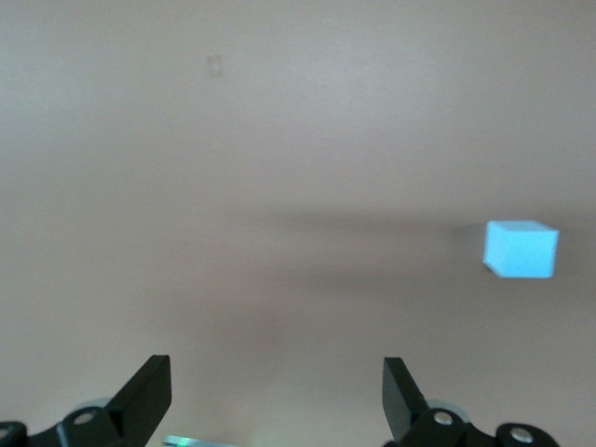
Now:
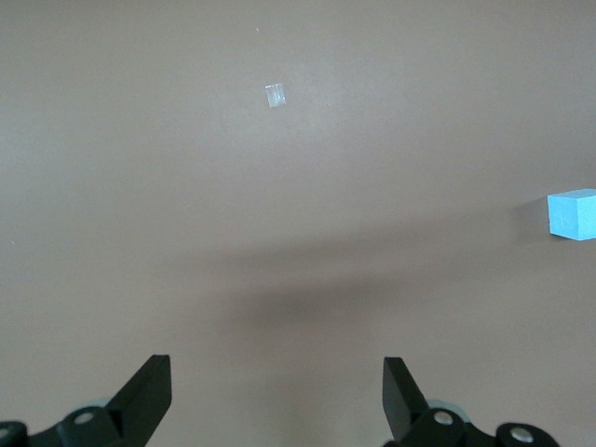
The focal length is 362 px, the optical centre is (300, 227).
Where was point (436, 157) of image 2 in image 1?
[371, 160]
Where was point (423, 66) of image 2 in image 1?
[371, 57]
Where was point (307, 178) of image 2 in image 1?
[235, 158]
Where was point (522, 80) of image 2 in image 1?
[480, 90]
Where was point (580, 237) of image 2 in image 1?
[506, 273]
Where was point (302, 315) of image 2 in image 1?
[216, 294]
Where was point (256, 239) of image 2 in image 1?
[179, 211]
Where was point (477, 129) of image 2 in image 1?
[420, 137]
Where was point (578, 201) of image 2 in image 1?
[510, 235]
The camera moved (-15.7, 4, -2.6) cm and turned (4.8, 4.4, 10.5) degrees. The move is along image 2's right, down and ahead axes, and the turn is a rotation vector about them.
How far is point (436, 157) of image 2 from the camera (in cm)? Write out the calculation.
In image 1: (371, 160)
Lens distortion: small
Corrected for the turn = (371, 160) rotated by (-4.8, -4.4, -10.5) degrees = (332, 182)
Parallax in x = 332 - 436 = -104 px
Pixels from centre = 332 - 300 = 32 px
Depth = (focal length · move right - pixels from centre · move ahead) / parallax = (362 · (-15.7) - 32 · (-2.6)) / (-104) = (-5683.4 - (-83.2)) / (-104) = -5600.2 / (-104) = 53.8 cm
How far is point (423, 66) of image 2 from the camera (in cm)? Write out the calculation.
In image 1: (371, 57)
Lens distortion: small
Corrected for the turn = (371, 57) rotated by (-4.8, -4.4, -10.5) degrees = (313, 87)
Parallax in x = 313 - 423 = -110 px
Pixels from centre = 313 - 300 = 13 px
Depth = (focal length · move right - pixels from centre · move ahead) / parallax = (362 · (-15.7) - 13 · (-2.6)) / (-110) = (-5683.4 - (-33.8)) / (-110) = -5649.6 / (-110) = 51.4 cm
